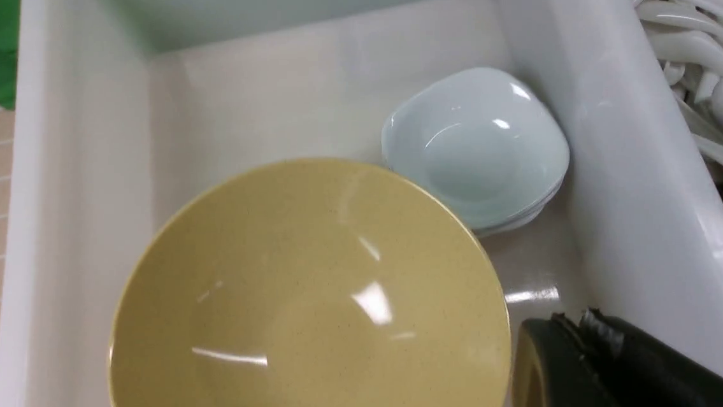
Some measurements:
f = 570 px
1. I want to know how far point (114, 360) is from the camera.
It's 31.0 centimeters away.
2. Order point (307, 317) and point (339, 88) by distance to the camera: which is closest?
It's point (307, 317).
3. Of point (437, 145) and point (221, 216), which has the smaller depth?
point (221, 216)
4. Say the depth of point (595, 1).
I'd estimate 37.5 centimeters.
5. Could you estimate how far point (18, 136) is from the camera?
Approximately 36.4 centimeters.
